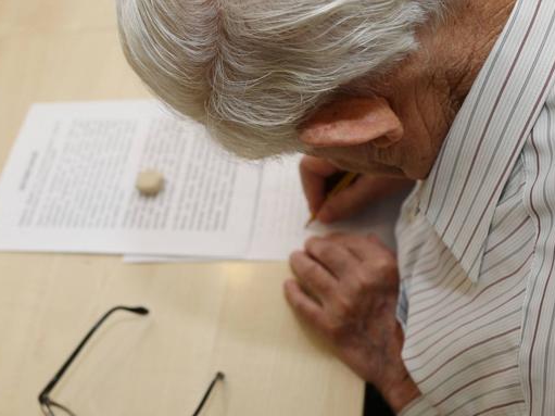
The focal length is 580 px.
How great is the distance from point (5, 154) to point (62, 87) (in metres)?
0.16

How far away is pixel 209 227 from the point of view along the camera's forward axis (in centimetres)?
83

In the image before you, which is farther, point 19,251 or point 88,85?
point 88,85

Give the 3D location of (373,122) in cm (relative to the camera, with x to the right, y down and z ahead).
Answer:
(9, -8, 54)

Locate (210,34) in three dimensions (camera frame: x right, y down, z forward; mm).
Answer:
(-60, -154, 510)

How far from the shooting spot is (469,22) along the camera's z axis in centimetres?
55

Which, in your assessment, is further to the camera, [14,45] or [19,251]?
[14,45]

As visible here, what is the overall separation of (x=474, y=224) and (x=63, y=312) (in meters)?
0.55

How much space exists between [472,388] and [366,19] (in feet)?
1.37

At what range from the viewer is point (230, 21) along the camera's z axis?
0.49 meters

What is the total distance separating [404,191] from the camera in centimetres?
87

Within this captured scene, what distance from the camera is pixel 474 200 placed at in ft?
2.05

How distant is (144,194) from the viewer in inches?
34.9

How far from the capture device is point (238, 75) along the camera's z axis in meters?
0.53

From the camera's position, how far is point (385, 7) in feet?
1.61

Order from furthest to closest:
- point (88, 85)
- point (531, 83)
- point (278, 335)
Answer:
point (88, 85) > point (278, 335) > point (531, 83)

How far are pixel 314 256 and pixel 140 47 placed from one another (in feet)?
1.21

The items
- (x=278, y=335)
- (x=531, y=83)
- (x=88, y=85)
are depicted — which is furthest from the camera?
(x=88, y=85)

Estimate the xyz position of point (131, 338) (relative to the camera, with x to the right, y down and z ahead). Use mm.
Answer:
(-193, 173, 765)

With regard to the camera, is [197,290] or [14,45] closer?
[197,290]

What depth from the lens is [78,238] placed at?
2.81ft

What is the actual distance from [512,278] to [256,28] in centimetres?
35

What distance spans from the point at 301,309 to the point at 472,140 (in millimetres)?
297
